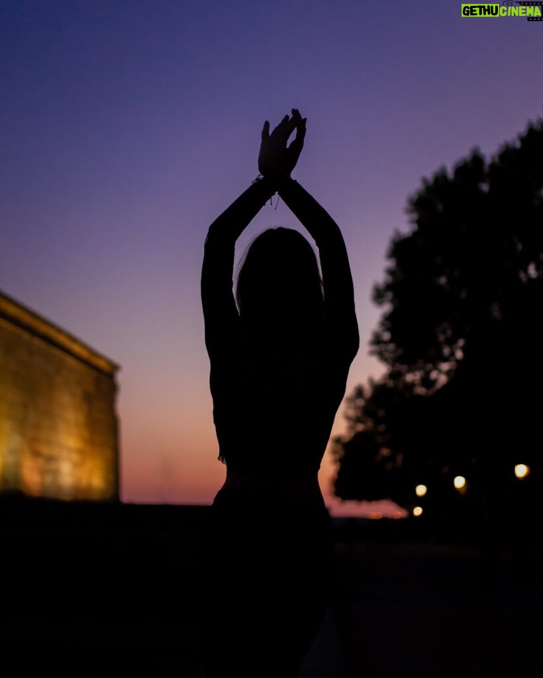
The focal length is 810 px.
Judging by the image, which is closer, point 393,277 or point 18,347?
point 18,347

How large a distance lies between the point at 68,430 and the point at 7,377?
221 inches

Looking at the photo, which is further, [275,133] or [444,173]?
[444,173]

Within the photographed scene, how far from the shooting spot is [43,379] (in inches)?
1088

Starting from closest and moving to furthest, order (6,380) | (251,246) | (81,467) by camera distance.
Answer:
(251,246)
(6,380)
(81,467)

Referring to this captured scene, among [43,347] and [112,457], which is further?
[112,457]

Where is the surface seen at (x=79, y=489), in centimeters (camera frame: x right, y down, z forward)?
(-713, 559, 3008)

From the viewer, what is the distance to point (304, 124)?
229 centimetres

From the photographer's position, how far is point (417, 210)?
33281 millimetres

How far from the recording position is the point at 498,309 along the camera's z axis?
31.1 m

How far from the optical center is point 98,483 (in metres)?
32.8

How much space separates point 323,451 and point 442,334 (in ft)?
104

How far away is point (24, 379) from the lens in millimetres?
25969

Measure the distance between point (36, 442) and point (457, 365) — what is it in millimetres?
15971

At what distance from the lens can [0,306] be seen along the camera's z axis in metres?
24.4

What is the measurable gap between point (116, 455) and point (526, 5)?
24.4 m

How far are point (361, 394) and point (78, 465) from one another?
20084 mm

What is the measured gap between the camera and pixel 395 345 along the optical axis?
112 feet

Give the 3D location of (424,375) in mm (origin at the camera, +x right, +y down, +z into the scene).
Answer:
(6427, 1547, 34156)

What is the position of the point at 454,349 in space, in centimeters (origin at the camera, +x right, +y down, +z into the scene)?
(736, 44, 3262)

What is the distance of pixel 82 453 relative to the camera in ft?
102

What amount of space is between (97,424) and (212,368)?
106 feet

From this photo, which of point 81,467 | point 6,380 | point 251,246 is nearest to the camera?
point 251,246
